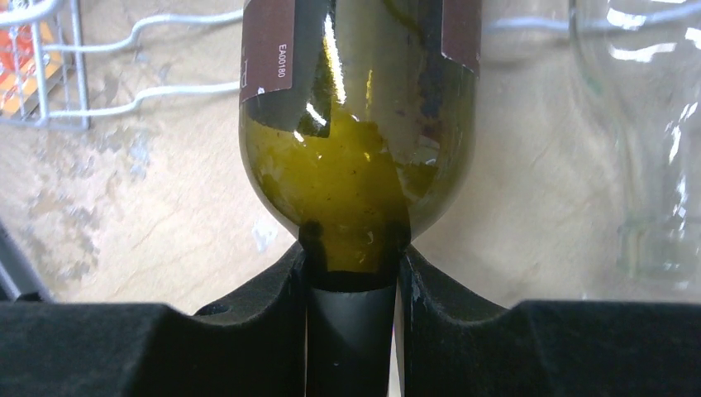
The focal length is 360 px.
Question: Point column 479, row 255 is how far from the camera?
Answer: Maybe 0.168 m.

Question: Depth of point column 381, row 50 from the viewer?
Answer: Close to 0.082 m.

Question: Need to know how much deeper point column 195, row 191 is than point column 420, row 71.
Answer: It's 0.137 m deeper.

Question: What's the as-the-crow-flies distance from point column 195, row 191 to point column 317, row 247?
Answer: ~0.152 m

